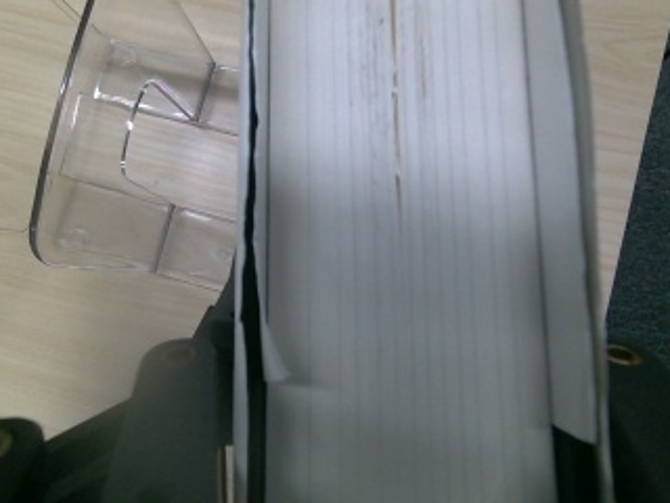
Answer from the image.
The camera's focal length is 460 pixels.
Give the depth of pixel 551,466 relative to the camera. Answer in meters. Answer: 0.065 m
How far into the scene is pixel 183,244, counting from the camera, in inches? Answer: 11.6 in
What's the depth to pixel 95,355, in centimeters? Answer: 29.4 cm
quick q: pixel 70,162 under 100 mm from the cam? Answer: no
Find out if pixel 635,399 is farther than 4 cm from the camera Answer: yes
